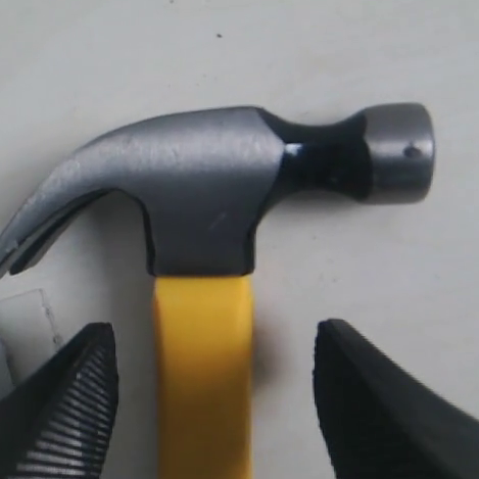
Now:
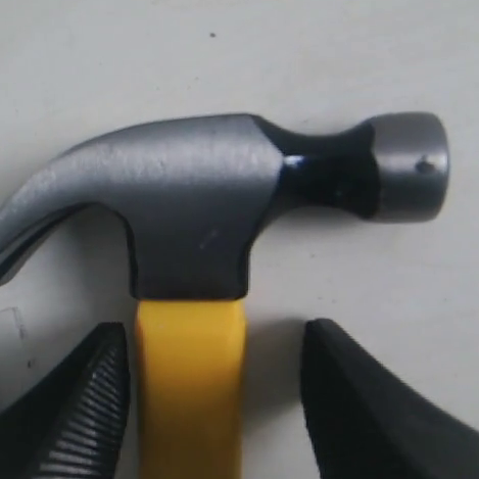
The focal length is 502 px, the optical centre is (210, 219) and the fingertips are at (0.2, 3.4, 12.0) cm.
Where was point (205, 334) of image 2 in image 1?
[216, 304]
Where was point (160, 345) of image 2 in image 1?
[176, 319]
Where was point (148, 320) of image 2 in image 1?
[164, 295]
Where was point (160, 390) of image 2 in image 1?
[176, 361]
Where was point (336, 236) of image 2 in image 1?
[335, 218]
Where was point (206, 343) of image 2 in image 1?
[217, 312]
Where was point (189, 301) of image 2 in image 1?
[201, 275]
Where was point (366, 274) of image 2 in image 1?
[362, 253]
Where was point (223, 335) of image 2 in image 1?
[232, 308]
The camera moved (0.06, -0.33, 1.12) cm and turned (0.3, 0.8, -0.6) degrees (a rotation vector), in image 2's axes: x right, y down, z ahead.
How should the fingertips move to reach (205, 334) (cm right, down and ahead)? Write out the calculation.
In image 1: (216, 304)
Lens distortion: small
Corrected for the turn = (216, 304) rotated by (-0.3, -0.8, 0.6) degrees = (208, 307)
Disparity in y = 307 − 334 = -27 px
Pixels from centre = 307 − 219 = 88 px
Depth = (focal length × move down − pixels from centre × move ahead) / disparity = (502 × (-0.33) − 88 × 1.12) / (-27) = (-165.66 − 98.56) / (-27) = -264.22 / (-27) = 9.8 cm
Right of the camera = (x − centre x) × depth / focal length = (205 − 210) × 9.8 / 502 = -0.1 cm
Down from the camera = (y − centre y) × depth / focal length = (334 − 219) × 9.8 / 502 = 2.2 cm
Offset = (right, down, depth) − fingertips = (-0.1, 2.2, 9.8) − (0.2, 3.4, 12.0) = (-0.3, -1.2, -2.2) cm
Between the fingers? no
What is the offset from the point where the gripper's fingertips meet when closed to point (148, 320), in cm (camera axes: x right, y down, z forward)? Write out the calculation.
In image 1: (164, 295)
Lens distortion: small
Corrected for the turn = (164, 295) rotated by (-0.3, -0.8, 0.6) degrees = (156, 297)
Disparity in y = 297 − 320 = -23 px
Pixels from centre = 297 − 219 = 78 px
Depth = (focal length × move down − pixels from centre × move ahead) / disparity = (502 × (-0.33) − 78 × 1.12) / (-23) = (-165.66 − 87.36) / (-23) = -253.02 / (-23) = 11.0 cm
Right of the camera = (x − centre x) × depth / focal length = (148 − 210) × 11.0 / 502 = -1.4 cm
Down from the camera = (y − centre y) × depth / focal length = (320 − 219) × 11.0 / 502 = 2.2 cm
Offset = (right, down, depth) − fingertips = (-1.4, 2.2, 11.0) − (0.2, 3.4, 12.0) = (-1.6, -1.2, -1.0) cm
Between the fingers? maybe
